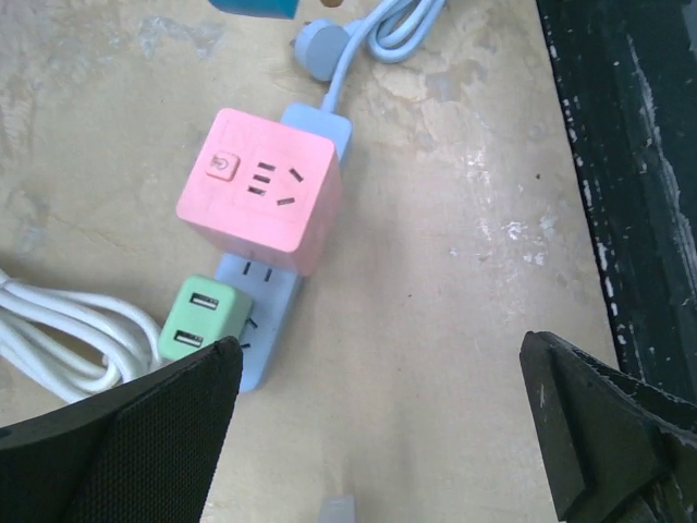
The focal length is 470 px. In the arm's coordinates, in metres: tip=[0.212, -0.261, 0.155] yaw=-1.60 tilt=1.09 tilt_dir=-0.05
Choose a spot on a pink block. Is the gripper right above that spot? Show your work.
Pink block: pixel (261, 196)
Where the gripper would land: (389, 363)
Gap right in the image ~ -0.059 m
Gap up in the image ~ 0.070 m
Image right, in the arm's axes = (cos(yaw), sin(yaw)) = (cos(-1.60), sin(-1.60)) = (-0.029, -1.000)
Image up, in the arm's axes = (-sin(yaw), cos(yaw)) = (1.000, -0.029)
Move = gap right * image right + gap up * image up = -0.059 * (-0.029, -1.000) + 0.070 * (1.000, -0.029) = (0.072, 0.057) m
New position = tip + move = (0.212, -0.261) + (0.072, 0.057) = (0.284, -0.204) m
Length of the move = sqrt(0.072**2 + 0.057**2) = 0.092 m
Lined up (within 0.02 m)? 0.092 >= 0.02, so no
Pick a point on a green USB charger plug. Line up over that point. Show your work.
Green USB charger plug: pixel (209, 313)
Where the gripper would land: (389, 363)
Gap right in the image ~ -0.082 m
Gap up in the image ~ 0.019 m
Image right, in the arm's axes = (cos(yaw), sin(yaw)) = (cos(-1.60), sin(-1.60)) = (-0.029, -1.000)
Image up, in the arm's axes = (-sin(yaw), cos(yaw)) = (1.000, -0.029)
Move = gap right * image right + gap up * image up = -0.082 * (-0.029, -1.000) + 0.019 * (1.000, -0.029) = (0.021, 0.081) m
New position = tip + move = (0.212, -0.261) + (0.021, 0.081) = (0.233, -0.180) m
Length of the move = sqrt(0.021**2 + 0.081**2) = 0.084 m
Lined up already (within 0.02 m)? 0.084 >= 0.02, so no
